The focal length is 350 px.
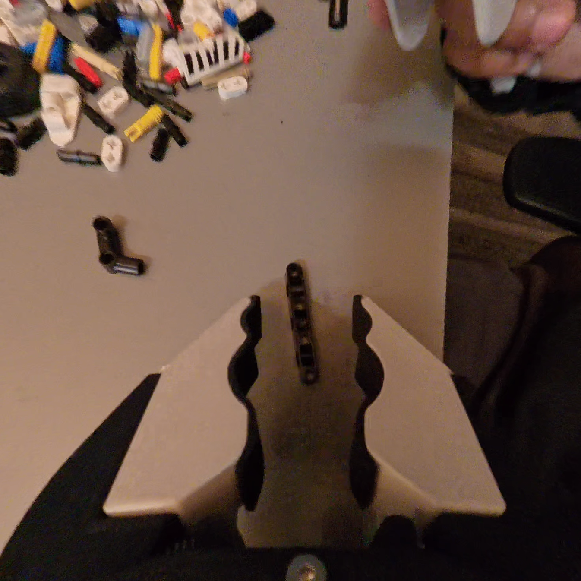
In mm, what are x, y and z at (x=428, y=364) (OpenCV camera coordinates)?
(39, 22, 94)

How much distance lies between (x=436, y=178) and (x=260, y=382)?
0.151m

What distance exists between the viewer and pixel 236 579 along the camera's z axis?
4.5 centimetres

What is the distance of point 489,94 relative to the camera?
194 mm

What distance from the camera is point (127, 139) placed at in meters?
0.184

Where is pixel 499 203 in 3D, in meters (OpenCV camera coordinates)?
(0.671, -0.266, 1.120)

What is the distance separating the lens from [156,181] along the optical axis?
178 mm

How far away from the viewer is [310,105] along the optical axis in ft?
0.683

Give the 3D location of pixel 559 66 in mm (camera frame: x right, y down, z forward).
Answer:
(138, -111, 187)

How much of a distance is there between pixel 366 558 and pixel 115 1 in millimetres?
258

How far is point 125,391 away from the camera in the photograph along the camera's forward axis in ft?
0.463

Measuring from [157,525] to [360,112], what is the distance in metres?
0.218

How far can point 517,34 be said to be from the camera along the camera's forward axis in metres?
0.153

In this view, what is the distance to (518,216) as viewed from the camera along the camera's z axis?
1.112 m

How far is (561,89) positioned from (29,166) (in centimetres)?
27.5

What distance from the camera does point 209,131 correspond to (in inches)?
7.58

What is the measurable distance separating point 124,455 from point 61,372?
0.091 meters

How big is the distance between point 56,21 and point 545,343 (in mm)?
327
